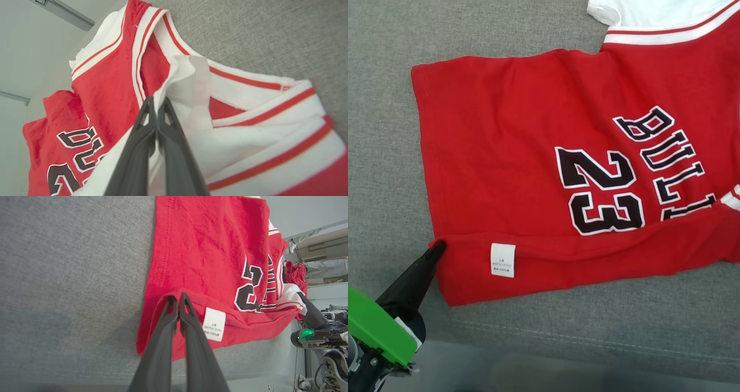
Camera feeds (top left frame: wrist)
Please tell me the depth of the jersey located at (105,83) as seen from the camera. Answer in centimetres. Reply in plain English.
The camera is separated from the jersey located at (105,83) by 21.2 cm.

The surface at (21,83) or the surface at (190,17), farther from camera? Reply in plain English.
Of the surface at (21,83) and the surface at (190,17), the camera is farther from the surface at (21,83).

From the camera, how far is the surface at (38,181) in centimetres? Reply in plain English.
Measured from the camera, the surface at (38,181) is 26.2 cm away.

